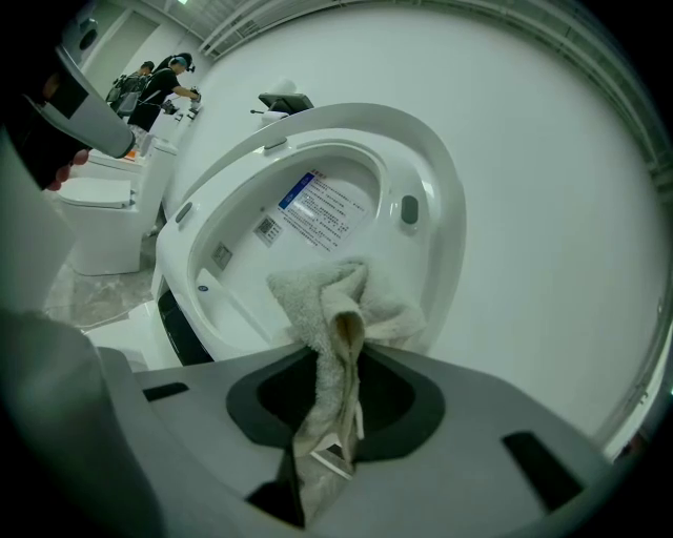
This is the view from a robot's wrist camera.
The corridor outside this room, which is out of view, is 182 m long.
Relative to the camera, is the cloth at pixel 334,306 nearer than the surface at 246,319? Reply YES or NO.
YES.
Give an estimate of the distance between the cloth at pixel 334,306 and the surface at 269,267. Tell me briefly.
About 18.7 cm apart.
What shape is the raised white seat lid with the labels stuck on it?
Rounded oval
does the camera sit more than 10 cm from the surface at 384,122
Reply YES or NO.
YES.
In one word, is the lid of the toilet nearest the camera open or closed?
Open
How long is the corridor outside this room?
The corridor outside this room is 182 m long.
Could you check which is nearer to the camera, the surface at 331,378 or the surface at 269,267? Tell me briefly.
The surface at 331,378 is closer to the camera.
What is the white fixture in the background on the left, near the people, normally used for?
It is a toilet, used for relieving oneself and flushing the waste away.
